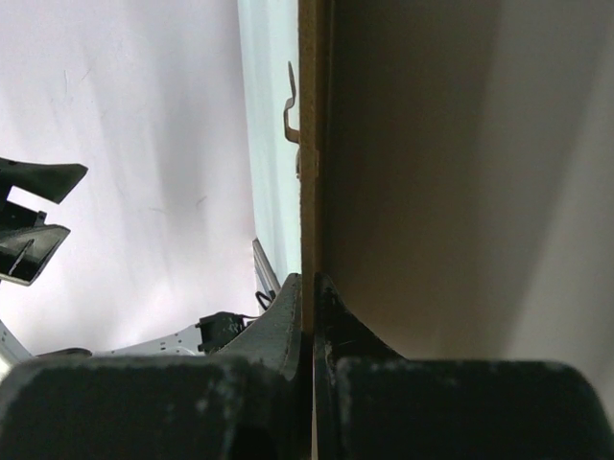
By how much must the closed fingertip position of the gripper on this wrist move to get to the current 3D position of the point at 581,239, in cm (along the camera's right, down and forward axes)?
(10.3, -1.4, 0.5)

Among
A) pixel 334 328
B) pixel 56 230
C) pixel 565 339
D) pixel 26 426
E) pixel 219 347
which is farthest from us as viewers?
pixel 219 347

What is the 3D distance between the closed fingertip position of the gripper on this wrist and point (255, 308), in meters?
1.009

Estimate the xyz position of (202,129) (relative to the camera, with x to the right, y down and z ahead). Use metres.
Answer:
(-0.224, -0.216, 0.890)

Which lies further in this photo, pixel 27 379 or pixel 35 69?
pixel 35 69

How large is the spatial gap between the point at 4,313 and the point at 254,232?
0.592 metres

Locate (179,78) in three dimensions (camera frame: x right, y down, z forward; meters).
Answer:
(-0.257, -0.307, 0.835)

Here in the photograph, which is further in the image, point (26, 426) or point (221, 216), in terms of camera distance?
point (221, 216)

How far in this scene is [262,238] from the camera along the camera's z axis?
0.903m

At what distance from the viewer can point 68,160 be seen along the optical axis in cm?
83.6

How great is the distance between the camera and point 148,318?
41.03 inches

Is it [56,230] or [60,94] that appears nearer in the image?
[56,230]

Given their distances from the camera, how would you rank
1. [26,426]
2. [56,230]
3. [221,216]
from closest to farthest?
[26,426] → [56,230] → [221,216]

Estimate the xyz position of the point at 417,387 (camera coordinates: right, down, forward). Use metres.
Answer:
(0.009, 0.013, 0.033)

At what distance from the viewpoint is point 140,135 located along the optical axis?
857mm

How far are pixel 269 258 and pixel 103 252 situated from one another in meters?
0.395

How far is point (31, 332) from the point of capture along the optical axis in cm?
96.2

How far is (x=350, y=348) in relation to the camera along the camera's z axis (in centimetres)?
8.1

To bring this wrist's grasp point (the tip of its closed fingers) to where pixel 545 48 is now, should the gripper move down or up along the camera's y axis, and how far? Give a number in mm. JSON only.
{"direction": "up", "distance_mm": 88}

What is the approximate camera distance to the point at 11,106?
76.8 centimetres

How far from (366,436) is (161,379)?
0.017 m

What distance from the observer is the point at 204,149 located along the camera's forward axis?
90.8 centimetres

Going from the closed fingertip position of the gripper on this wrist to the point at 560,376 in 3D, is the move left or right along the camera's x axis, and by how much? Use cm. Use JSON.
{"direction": "right", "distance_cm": 2.0}

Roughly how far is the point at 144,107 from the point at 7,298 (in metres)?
0.530

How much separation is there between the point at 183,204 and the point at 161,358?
0.953 meters

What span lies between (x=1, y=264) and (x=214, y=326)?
36.8 centimetres

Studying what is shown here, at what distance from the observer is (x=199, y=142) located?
0.899 m
